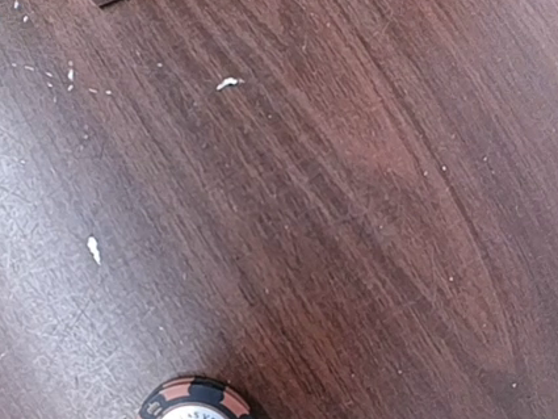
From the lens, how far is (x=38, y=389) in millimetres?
127

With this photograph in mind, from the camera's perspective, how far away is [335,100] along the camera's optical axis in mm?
141

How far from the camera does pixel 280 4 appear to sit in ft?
0.474

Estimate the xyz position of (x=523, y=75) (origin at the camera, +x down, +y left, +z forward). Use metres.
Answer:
(-0.052, -0.091, 0.146)

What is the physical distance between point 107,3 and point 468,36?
5.18 inches

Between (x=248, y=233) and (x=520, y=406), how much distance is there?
11.5cm

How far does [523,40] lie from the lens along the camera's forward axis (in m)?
0.147

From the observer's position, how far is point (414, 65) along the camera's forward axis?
0.472ft

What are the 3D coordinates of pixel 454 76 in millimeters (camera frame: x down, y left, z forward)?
(-47, -62, 144)

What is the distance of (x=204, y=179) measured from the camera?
13.7 cm

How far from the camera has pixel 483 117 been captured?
5.63 inches

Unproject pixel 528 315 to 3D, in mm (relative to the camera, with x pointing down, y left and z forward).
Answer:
(36, -88, 136)

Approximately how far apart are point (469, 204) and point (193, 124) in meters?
0.094

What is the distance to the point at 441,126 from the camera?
142 millimetres

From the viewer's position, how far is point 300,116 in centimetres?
14.0

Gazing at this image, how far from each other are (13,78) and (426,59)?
0.147 metres

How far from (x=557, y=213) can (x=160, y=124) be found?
0.465ft
